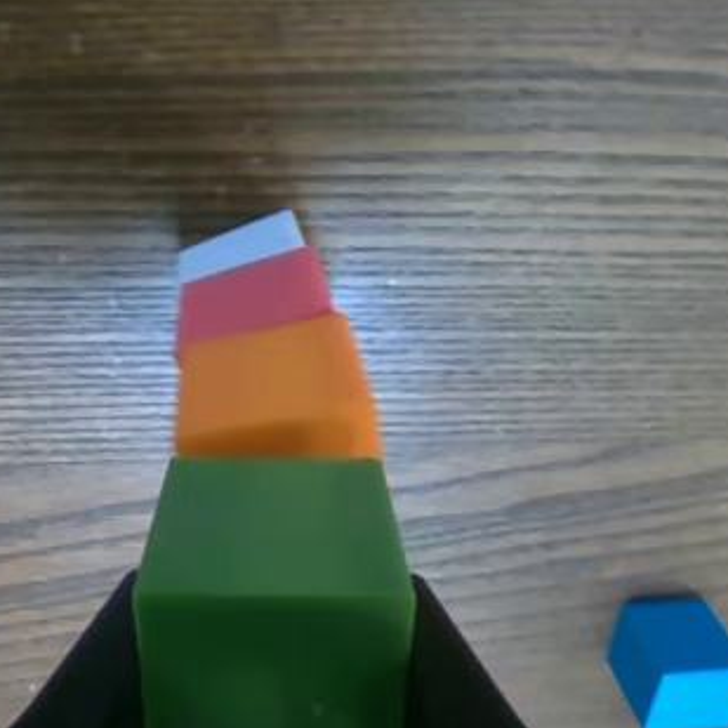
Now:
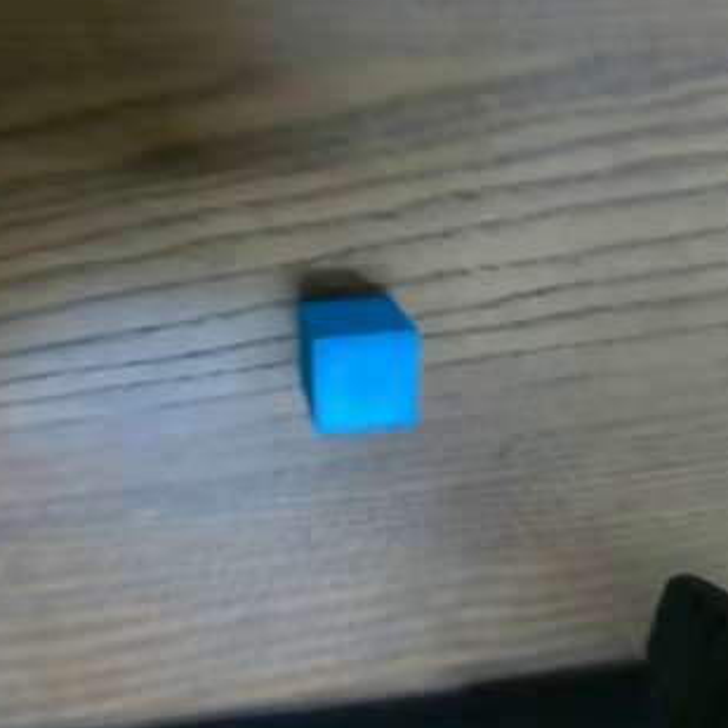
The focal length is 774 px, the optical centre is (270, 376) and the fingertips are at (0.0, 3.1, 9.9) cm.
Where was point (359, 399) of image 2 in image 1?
[683, 715]
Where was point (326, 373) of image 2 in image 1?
[664, 700]
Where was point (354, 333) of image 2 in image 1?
[692, 666]
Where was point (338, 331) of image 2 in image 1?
[671, 656]
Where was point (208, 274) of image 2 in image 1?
[551, 586]
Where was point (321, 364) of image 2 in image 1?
[662, 694]
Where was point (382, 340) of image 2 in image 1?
[717, 677]
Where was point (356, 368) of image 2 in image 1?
[689, 696]
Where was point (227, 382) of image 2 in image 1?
[539, 658]
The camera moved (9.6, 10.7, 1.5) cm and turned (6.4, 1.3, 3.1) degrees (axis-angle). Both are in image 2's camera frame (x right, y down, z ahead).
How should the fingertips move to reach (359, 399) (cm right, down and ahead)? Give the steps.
Match in image 1: (683, 715)
Lens distortion: small
Corrected for the turn = (683, 715) rotated by (-6.4, -1.3, -3.1) degrees = (704, 795)
Parallax in y = 795 - 399 = 396 px
Pixels from centre = 795 - 376 = 419 px
Depth = (focal length · move down - pixels from centre · move ahead) / parallax = (774 · 10.7 - 419 · 1.5) / 396 = (8281.8 - 628.5) / 396 = 7653.3 / 396 = 19.3 cm
Right of the camera = (x - centre x) · depth / focal length = (359 - 270) · 19.3 / 774 = 2.2 cm
Down from the camera = (y - centre y) · depth / focal length = (399 - 376) · 19.3 / 774 = 0.6 cm
Offset = (right, down, depth) - fingertips = (2.2, 0.6, 19.3) - (0.0, 3.1, 9.9) = (2.2, -2.5, 9.4) cm
Is that point where the fingertips would close? no
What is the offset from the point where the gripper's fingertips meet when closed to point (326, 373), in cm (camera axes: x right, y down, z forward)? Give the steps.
Match in image 1: (664, 700)
Lens distortion: small
Corrected for the turn = (664, 700) rotated by (-6.4, -1.3, -3.1) degrees = (682, 780)
Parallax in y = 780 - 373 = 407 px
Pixels from centre = 780 - 376 = 404 px
Depth = (focal length · move down - pixels from centre · move ahead) / parallax = (774 · 10.7 - 404 · 1.5) / 407 = (8281.8 - 606) / 407 = 7675.8 / 407 = 18.9 cm
Right of the camera = (x - centre x) · depth / focal length = (326 - 270) · 18.9 / 774 = 1.4 cm
Down from the camera = (y - centre y) · depth / focal length = (373 - 376) · 18.9 / 774 = -0.1 cm
Offset = (right, down, depth) - fingertips = (1.4, -0.1, 18.9) - (0.0, 3.1, 9.9) = (1.4, -3.2, 9.0) cm
Is that point where the fingertips would close? no
